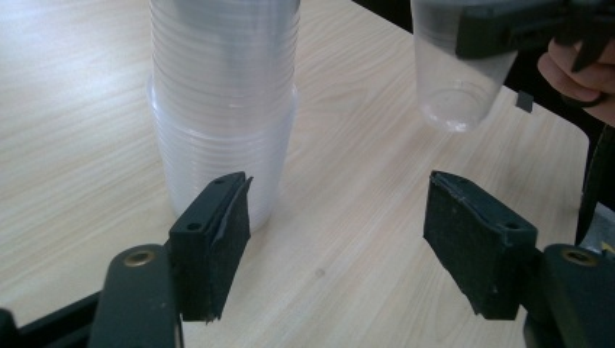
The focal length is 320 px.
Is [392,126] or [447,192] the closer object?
[447,192]

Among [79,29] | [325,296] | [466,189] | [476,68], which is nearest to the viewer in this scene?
[466,189]

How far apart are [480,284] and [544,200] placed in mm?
294

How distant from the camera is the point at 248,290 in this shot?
18.7cm

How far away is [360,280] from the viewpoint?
0.677 ft

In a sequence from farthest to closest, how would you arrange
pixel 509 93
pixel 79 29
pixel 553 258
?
pixel 509 93
pixel 79 29
pixel 553 258

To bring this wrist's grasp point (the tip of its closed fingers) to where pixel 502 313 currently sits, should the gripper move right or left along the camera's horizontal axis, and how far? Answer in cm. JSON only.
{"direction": "right", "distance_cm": 3.5}

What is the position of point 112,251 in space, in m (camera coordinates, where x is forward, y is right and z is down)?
(0.183, -0.114, 0.045)

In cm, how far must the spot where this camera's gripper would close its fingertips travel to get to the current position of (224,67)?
6.2

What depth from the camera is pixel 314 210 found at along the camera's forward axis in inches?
9.16

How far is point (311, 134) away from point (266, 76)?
0.518 ft

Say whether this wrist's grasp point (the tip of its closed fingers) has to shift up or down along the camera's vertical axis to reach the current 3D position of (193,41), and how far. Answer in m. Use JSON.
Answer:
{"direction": "up", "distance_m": 0.054}

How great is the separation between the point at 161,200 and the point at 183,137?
0.090 m

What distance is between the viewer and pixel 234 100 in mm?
127

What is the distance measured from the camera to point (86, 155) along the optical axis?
21.8 cm

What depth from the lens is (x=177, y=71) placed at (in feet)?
0.390

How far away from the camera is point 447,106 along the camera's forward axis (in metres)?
0.201

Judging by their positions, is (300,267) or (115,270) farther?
(300,267)

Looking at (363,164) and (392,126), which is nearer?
(363,164)

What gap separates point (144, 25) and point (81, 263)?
26.9cm

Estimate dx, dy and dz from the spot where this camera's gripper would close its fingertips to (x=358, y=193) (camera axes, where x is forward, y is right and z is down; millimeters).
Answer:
(140, 31, 8)

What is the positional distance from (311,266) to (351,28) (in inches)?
14.11

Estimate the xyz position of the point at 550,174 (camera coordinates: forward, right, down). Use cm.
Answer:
(32.9, 25.5, 0.0)

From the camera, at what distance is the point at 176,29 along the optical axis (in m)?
0.109

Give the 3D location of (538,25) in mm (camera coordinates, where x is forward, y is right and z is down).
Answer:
(146, 108, -70)

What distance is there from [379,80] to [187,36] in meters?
0.296

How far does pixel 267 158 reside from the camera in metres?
0.162
